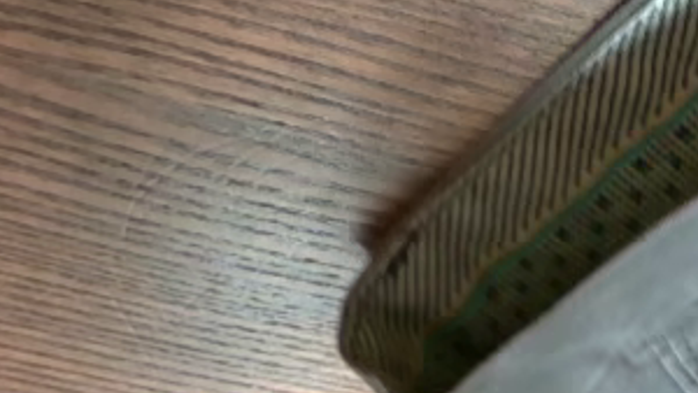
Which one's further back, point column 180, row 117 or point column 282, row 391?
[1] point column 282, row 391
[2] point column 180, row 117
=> [1] point column 282, row 391
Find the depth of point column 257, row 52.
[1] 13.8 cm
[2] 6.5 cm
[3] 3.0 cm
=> [1] 13.8 cm
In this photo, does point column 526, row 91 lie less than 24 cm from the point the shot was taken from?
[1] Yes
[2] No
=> [1] Yes
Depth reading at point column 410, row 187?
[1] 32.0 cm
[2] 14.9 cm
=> [2] 14.9 cm
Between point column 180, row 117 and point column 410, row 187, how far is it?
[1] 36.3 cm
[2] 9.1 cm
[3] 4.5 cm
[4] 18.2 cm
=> [3] 4.5 cm
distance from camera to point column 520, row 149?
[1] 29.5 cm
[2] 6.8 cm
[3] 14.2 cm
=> [3] 14.2 cm
